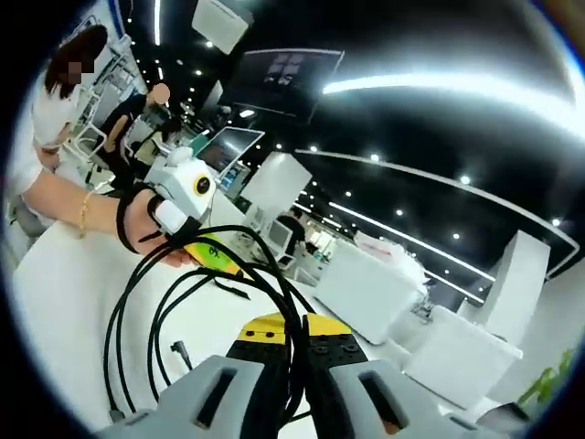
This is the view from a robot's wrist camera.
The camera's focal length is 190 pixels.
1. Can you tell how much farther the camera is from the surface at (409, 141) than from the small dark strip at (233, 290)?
By about 2.06m.
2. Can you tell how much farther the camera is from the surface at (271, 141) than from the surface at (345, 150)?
By about 1.41m.
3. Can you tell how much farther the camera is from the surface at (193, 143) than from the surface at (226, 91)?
By about 0.48m.
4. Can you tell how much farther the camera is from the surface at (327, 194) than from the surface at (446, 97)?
By about 4.41m.
